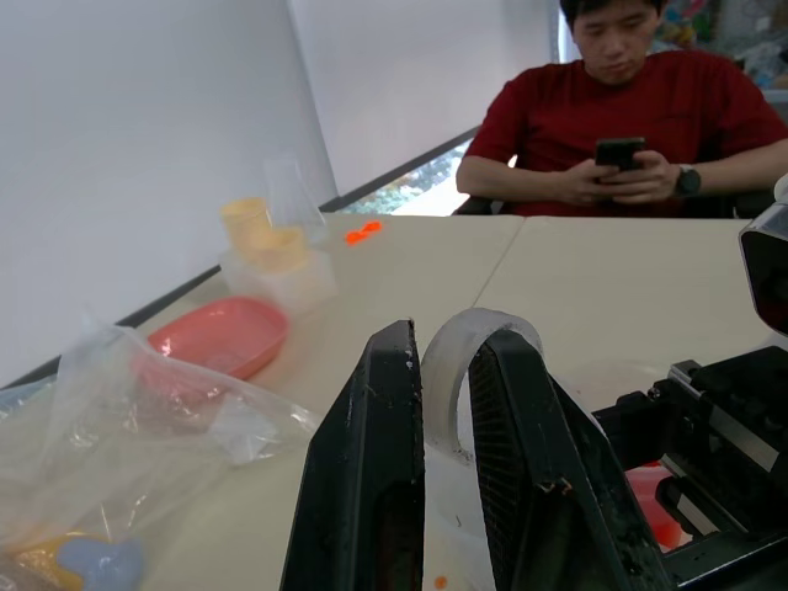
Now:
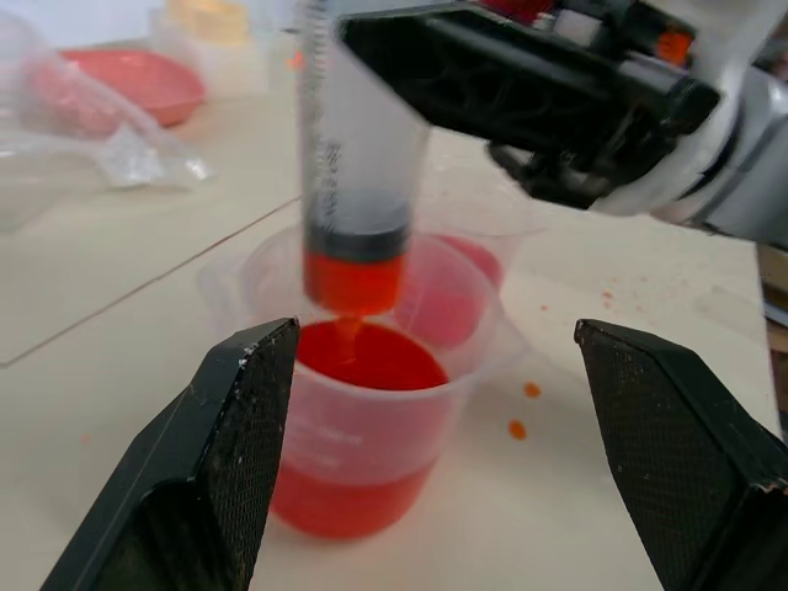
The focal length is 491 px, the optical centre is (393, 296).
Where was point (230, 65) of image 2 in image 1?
[301, 283]
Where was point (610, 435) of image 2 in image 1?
on the gripper
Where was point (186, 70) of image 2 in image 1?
[264, 304]
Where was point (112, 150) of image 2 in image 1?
[225, 428]
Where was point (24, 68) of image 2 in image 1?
[135, 374]
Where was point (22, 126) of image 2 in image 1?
[145, 432]
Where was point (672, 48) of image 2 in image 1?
out of view
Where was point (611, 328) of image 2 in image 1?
on the gripper
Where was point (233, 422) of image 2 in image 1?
on the gripper
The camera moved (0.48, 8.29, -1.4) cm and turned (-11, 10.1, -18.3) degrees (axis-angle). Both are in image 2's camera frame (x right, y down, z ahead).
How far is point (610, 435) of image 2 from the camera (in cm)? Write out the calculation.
Match in image 1: it moves with the camera, so can't triangulate
Depth ≈ 8.6 cm
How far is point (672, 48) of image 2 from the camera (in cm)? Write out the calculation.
Match in image 1: out of view, so can't triangulate
Depth ≈ 13.0 cm
